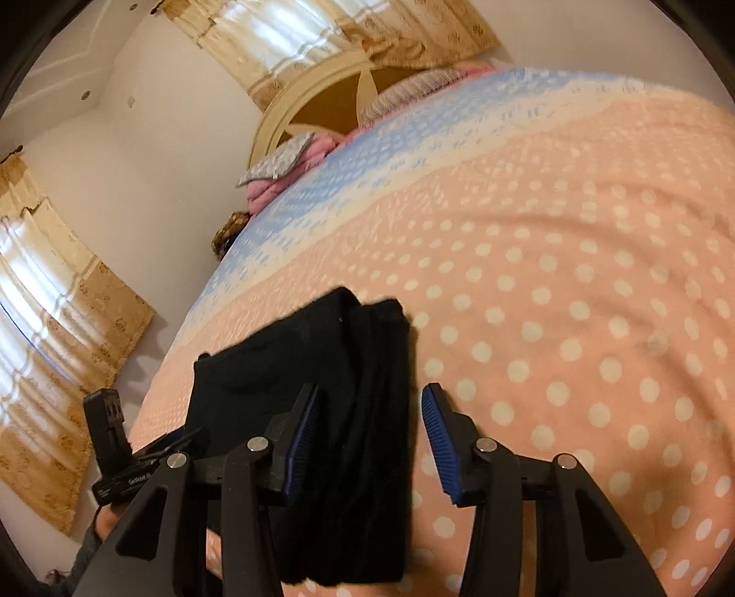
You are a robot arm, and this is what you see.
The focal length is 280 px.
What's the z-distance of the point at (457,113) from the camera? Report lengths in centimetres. 49.6 centimeters.
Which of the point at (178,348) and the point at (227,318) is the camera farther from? The point at (178,348).
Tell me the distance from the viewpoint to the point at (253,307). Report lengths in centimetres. 39.3 centimeters.
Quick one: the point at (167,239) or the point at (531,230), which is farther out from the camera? The point at (167,239).
